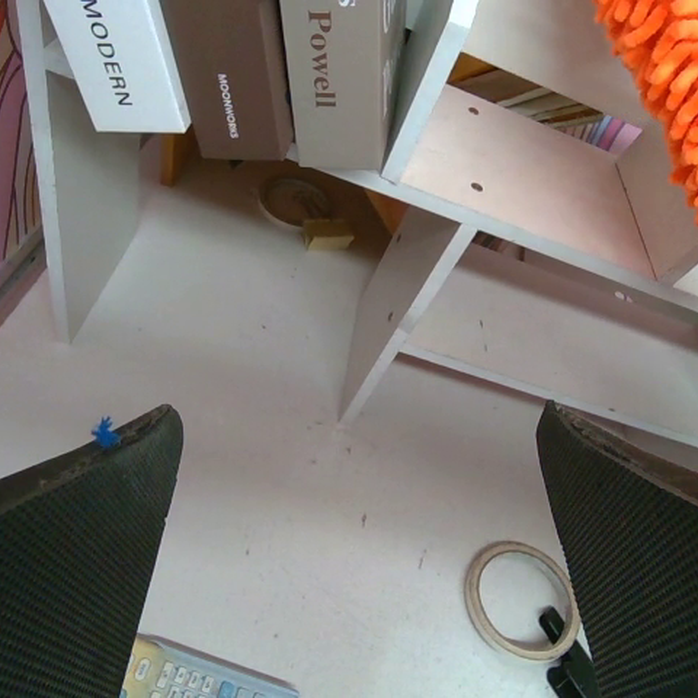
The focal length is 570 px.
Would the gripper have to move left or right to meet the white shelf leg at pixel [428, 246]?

right

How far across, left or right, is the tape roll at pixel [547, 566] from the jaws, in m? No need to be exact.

right: 0.16 m

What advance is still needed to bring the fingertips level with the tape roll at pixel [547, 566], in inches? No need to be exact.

about 3 in

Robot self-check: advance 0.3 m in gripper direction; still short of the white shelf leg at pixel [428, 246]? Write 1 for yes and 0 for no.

0

